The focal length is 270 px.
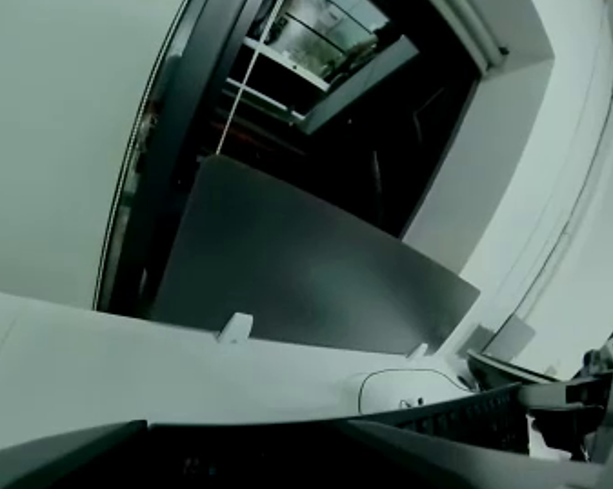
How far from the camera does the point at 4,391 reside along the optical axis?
0.439 ft

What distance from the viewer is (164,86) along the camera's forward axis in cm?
43.0

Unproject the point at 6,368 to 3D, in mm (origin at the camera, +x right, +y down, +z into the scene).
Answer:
(-296, 115, 154)

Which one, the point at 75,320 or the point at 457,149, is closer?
the point at 75,320

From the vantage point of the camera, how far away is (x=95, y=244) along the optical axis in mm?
414

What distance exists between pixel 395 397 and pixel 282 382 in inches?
10.44

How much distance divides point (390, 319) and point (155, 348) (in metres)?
0.470

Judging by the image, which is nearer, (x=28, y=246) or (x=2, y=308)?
(x=2, y=308)

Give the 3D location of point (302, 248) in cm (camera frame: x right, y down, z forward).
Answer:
(-0.5, 0.5, 39.2)

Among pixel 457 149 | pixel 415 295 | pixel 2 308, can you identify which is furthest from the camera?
pixel 457 149

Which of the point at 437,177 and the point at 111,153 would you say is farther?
the point at 437,177

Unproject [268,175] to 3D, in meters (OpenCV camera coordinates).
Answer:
(-0.044, -0.083, 0.324)

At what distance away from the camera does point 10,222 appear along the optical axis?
12.18 inches

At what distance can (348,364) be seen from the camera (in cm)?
52.7

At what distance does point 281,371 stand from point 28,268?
1.664 ft

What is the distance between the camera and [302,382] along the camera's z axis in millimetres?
399

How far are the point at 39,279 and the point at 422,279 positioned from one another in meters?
0.770

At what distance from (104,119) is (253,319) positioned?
40.7 centimetres

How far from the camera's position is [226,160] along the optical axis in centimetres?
29.4

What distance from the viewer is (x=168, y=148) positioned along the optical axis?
50.3cm

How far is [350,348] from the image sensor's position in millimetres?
567

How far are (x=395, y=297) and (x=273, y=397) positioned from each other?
1.061 ft

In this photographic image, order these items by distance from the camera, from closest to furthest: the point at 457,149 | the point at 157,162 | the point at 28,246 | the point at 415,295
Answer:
1. the point at 28,246
2. the point at 157,162
3. the point at 415,295
4. the point at 457,149
